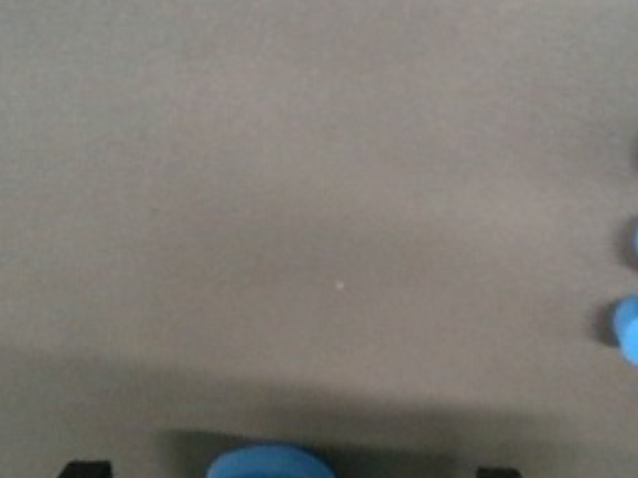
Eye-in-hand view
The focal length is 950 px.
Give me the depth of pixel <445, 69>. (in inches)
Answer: Approx. 5.5 inches
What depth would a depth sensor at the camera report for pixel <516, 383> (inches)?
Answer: Approx. 6.2 inches
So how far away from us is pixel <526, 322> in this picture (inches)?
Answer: Approx. 6.1 inches
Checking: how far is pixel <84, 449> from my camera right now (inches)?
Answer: Approx. 6.8 inches
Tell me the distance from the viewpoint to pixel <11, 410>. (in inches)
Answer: Approx. 6.8 inches
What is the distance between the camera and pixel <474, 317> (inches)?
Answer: Approx. 6.1 inches
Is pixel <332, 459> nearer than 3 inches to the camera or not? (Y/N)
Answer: N
